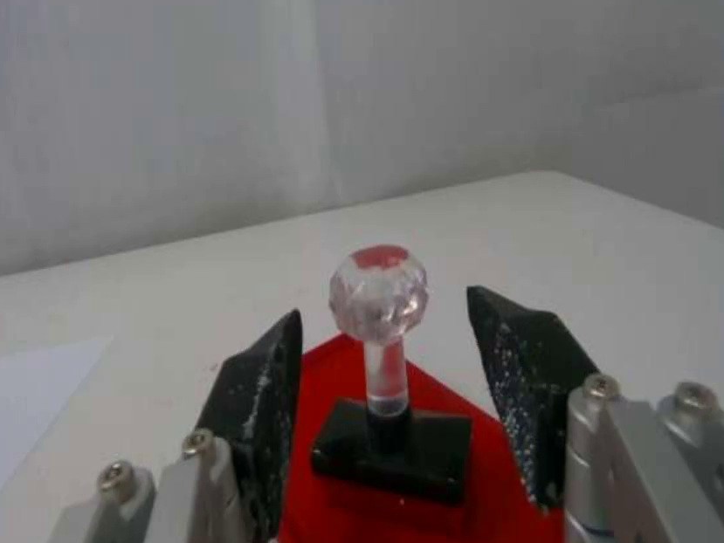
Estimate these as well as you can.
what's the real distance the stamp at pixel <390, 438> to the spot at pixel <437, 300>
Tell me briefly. Roughly 14.3 cm.
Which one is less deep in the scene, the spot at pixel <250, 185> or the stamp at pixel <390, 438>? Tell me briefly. The stamp at pixel <390, 438>, by the look of it.
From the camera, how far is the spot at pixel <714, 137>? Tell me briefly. Looks like 51.6 cm.
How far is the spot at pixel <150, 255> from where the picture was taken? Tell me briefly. Estimated at 40.7 cm.
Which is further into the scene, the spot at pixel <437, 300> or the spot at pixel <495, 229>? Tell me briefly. The more distant is the spot at pixel <495, 229>.
